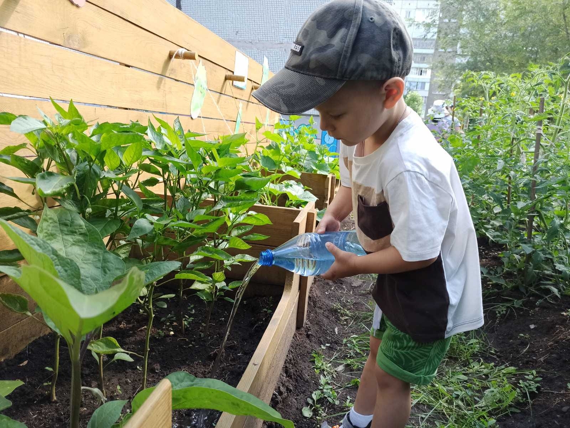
In this picture, how far from the camera is the plastic bottle seen at (310, 252), in feet?
5.2
How much distance lies between the point at (399, 315) and the wooden stake seen at (535, 171), point to point, in feet?
3.5
What's the distance from my viewpoint to the large green leaf seen at (77, 302), in feet?
1.8
By how much does the camera's distance to the wooden stake seen at (535, 171) exceed its distance to the wooden plank seen at (305, 280), in feet?
0.9
Say which is nearer to the lens: the point at (52, 16) or the point at (61, 222).
point at (61, 222)
Which one is more in the foreground, the point at (399, 315) or the point at (268, 288)?
point at (399, 315)
Estimate the distance that separates the large green leaf seen at (77, 302) and the wooden plank seen at (305, 280). (Unit: feet)
3.9
